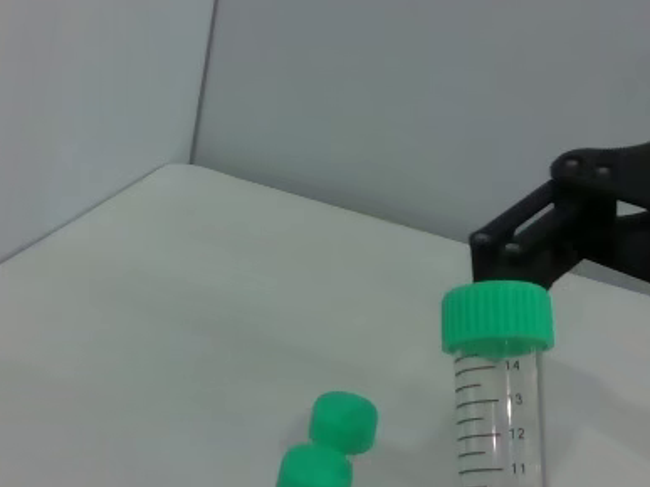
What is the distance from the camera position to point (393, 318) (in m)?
0.663

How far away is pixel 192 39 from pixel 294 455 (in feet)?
1.835

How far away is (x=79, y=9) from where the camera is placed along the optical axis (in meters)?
0.612

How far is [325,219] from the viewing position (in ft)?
2.625

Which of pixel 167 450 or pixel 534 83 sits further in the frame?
pixel 534 83

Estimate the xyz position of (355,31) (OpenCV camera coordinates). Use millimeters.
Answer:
(23, -162, 799)

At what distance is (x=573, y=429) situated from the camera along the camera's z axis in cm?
58.4

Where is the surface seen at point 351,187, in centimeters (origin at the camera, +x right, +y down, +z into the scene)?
(2.2, -4.6, 84.1)

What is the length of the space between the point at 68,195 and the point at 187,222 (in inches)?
3.76

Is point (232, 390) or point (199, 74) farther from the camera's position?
point (199, 74)

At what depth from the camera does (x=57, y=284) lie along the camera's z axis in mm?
602

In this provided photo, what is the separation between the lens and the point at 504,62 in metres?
0.780

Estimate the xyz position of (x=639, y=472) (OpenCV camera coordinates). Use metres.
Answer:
(0.168, 0.124, 0.557)

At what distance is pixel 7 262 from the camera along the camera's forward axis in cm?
61.3

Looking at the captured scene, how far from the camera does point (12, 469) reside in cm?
43.8

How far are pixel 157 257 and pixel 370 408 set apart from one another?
0.370 metres

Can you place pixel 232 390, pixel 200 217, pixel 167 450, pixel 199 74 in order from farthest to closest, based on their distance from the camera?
pixel 199 74
pixel 200 217
pixel 232 390
pixel 167 450

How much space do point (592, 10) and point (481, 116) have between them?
10.6 centimetres

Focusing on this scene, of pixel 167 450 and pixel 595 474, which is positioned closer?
pixel 167 450

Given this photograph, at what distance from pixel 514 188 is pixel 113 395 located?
1.349 ft

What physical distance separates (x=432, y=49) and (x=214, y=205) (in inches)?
7.95

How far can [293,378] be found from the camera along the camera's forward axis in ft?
1.853

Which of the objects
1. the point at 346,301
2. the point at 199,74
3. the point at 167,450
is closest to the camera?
the point at 167,450
